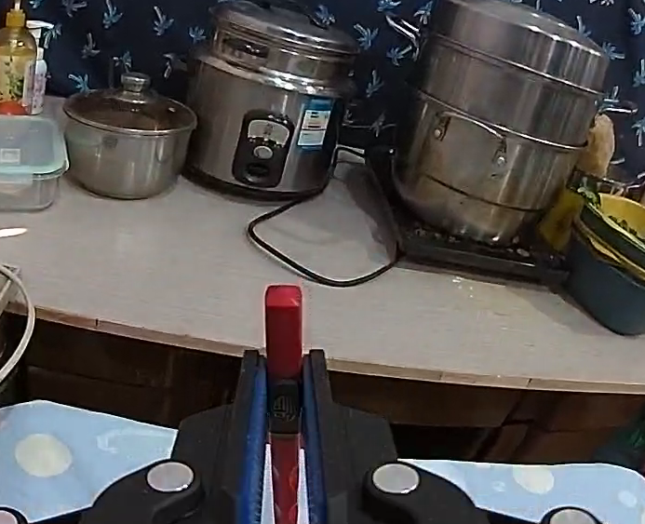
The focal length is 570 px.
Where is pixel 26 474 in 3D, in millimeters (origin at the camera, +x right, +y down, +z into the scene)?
(-229, 173, 386)

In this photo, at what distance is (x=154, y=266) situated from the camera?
624 mm

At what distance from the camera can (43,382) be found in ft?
2.237

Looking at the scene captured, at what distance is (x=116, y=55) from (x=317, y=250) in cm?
59.4

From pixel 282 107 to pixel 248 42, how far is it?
100 mm

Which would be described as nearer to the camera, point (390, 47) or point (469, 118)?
point (469, 118)

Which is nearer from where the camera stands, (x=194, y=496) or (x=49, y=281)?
(x=194, y=496)

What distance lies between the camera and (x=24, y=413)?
17.38 inches

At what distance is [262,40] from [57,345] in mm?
478

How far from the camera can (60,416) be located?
0.451m

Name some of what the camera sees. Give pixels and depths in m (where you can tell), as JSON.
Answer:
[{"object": "clear food box", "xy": [9, 161]}, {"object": "counter", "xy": [189, 265], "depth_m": 0.647}, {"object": "steel steamer pot", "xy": [506, 116], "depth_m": 0.692}, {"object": "red chopstick", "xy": [283, 329], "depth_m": 0.116}, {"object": "rice cooker", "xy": [273, 116], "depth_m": 0.753}, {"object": "small lidded pot", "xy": [124, 143], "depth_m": 0.690}]

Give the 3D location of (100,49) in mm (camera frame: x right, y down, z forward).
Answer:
(-427, -406, 988)

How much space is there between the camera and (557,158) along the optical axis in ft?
2.422

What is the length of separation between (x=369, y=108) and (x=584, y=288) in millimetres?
531

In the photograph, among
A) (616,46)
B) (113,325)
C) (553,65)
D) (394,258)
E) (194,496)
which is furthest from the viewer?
(616,46)

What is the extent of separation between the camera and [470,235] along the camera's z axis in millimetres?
794

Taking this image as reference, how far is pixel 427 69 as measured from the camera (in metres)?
0.749

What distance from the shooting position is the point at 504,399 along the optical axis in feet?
2.659
